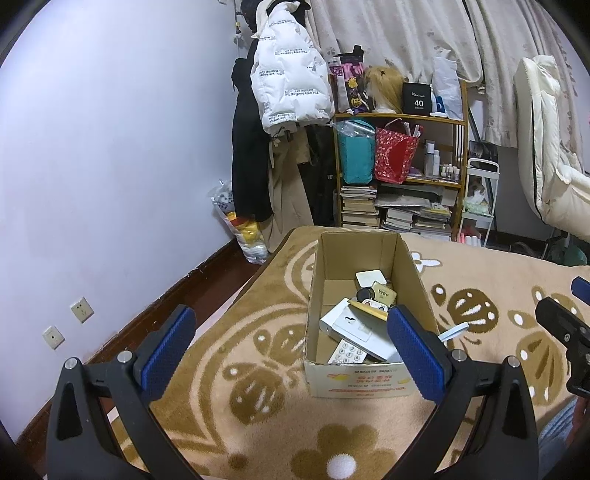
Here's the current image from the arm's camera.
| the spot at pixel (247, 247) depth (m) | 1.270 |
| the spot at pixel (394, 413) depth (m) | 0.205 |
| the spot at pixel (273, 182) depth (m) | 1.126 |
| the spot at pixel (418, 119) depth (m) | 0.848 |
